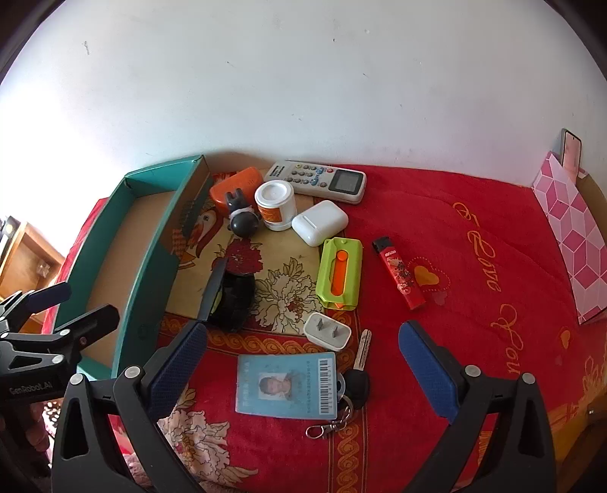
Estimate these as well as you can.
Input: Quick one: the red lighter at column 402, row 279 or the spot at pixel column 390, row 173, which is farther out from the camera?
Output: Ranking the spot at pixel column 390, row 173 and the red lighter at column 402, row 279 by depth, the farther comes out as the spot at pixel column 390, row 173.
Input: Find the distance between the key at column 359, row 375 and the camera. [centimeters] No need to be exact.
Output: Relative to the camera, the key at column 359, row 375 sits at a depth of 18 cm.
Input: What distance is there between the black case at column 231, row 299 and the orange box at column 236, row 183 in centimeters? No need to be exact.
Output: The distance from the black case at column 231, row 299 to the orange box at column 236, row 183 is 14 cm.
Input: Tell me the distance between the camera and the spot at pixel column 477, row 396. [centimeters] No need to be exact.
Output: The spot at pixel column 477, row 396 appears at a camera distance of 5 cm.
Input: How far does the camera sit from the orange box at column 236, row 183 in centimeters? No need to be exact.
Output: In camera coordinates, the orange box at column 236, row 183 has a depth of 27 cm.
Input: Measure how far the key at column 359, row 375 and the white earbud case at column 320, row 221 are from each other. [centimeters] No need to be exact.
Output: The key at column 359, row 375 and the white earbud case at column 320, row 221 are 16 cm apart.
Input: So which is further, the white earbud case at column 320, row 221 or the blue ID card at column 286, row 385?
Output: Between the white earbud case at column 320, row 221 and the blue ID card at column 286, row 385, the more distant from the lens is the white earbud case.
